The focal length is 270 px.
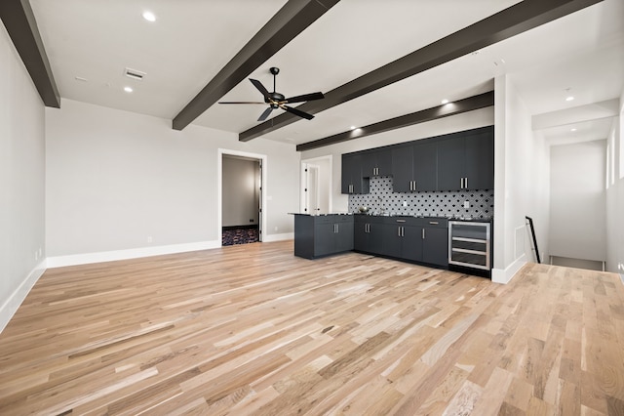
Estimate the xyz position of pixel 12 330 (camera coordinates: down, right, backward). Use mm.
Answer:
(1097, -2689, -2391)

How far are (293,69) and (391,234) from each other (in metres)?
3.48

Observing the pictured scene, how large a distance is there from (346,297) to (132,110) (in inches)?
217

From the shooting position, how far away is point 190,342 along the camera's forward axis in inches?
86.6

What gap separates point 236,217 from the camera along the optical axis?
10531mm

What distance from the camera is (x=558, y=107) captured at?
15.9 feet

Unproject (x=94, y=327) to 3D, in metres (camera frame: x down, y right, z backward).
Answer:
(1.11, -2.02, -2.47)

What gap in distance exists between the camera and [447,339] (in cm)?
225

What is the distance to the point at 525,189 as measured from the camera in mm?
4887

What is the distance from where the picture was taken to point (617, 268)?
468cm

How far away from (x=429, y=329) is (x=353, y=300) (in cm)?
91

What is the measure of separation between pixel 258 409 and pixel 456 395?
3.83 ft

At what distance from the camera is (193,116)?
198 inches

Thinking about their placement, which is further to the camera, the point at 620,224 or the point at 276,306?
the point at 620,224

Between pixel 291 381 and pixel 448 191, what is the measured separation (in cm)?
469

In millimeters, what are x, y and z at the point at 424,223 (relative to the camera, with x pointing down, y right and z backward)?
(276, 2058, -4871)

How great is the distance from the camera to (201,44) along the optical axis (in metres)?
3.14

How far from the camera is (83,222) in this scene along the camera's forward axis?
4.95 m

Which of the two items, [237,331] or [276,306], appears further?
[276,306]

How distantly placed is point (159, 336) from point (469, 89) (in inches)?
204

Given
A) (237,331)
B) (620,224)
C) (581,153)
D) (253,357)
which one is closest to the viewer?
(253,357)

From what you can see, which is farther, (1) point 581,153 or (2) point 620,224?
(1) point 581,153

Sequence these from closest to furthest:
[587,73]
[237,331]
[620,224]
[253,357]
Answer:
[253,357], [237,331], [587,73], [620,224]
